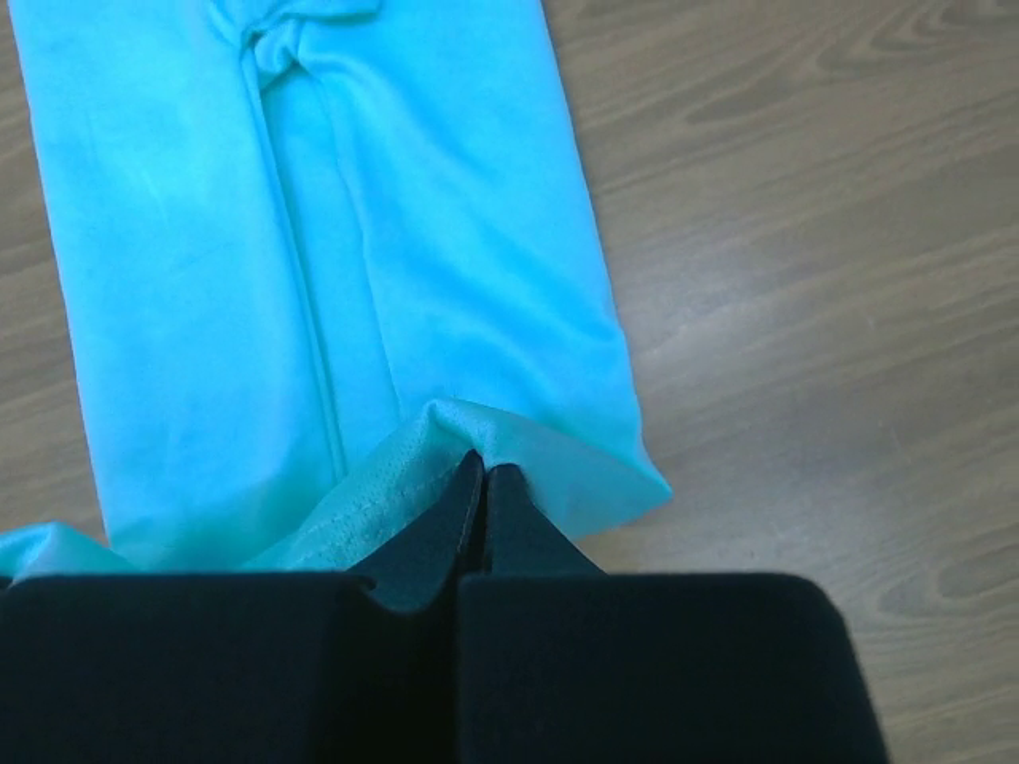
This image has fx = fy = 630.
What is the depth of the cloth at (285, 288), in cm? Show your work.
Real size: about 23.2 cm
Opposite edges: (62, 288), (609, 288)
Size in pixels = 609 - 62 = 547 px
Distance from the camera = focal length * real size / size in pixels = 630 * 23.2 / 547 = 26.7 cm
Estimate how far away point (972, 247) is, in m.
0.248
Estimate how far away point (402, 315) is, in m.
0.252
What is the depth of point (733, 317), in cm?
25.4
